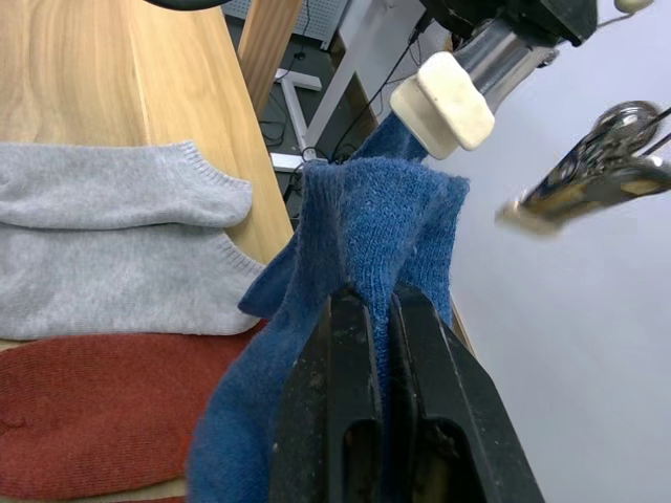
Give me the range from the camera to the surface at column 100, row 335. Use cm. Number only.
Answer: 22.7
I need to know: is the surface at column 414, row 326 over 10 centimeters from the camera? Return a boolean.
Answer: false
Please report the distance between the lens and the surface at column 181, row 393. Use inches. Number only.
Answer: 9.1
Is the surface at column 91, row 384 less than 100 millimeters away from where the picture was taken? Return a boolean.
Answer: false
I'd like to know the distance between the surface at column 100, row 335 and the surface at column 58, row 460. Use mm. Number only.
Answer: 63
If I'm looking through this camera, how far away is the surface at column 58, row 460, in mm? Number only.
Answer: 192
